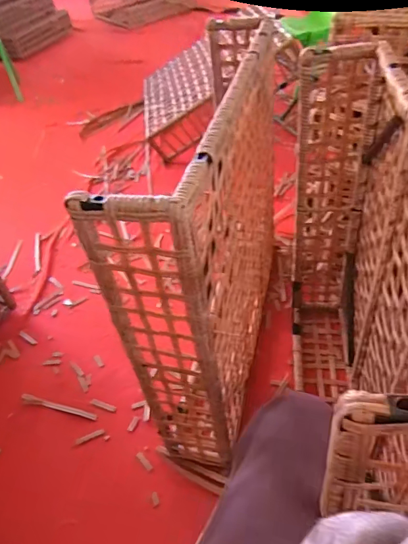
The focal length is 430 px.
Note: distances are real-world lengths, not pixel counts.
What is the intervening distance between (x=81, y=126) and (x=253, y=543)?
6.607ft

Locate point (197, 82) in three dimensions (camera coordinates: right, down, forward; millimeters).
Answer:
(-25, -754, 1694)

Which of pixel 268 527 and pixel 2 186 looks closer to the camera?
pixel 268 527

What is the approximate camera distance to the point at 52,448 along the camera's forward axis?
0.90 meters

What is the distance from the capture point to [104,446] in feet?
2.99

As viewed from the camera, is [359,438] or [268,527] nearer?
[359,438]

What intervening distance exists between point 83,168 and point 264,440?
1.51 metres

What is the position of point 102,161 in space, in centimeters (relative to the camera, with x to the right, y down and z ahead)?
(-41.6, -45.7, 175.2)

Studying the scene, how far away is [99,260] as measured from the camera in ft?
1.61

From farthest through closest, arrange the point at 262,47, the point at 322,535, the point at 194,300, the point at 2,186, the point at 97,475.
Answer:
the point at 2,186 > the point at 97,475 > the point at 262,47 > the point at 194,300 > the point at 322,535

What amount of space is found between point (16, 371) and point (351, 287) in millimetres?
836

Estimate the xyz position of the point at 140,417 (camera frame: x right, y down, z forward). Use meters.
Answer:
(-0.140, 0.321, 0.940)

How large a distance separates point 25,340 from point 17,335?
25 mm

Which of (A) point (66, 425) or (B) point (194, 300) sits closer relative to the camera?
(B) point (194, 300)

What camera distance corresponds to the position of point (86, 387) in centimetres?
100.0

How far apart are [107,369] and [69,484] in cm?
26.1

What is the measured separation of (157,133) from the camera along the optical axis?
1659 millimetres

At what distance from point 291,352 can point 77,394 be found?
1.666 ft

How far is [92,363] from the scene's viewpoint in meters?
1.04

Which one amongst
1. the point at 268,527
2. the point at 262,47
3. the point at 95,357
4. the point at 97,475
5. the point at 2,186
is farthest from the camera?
the point at 2,186

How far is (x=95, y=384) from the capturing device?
1.01 meters

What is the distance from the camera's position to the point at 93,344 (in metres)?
1.07

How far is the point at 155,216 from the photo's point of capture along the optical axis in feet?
1.36
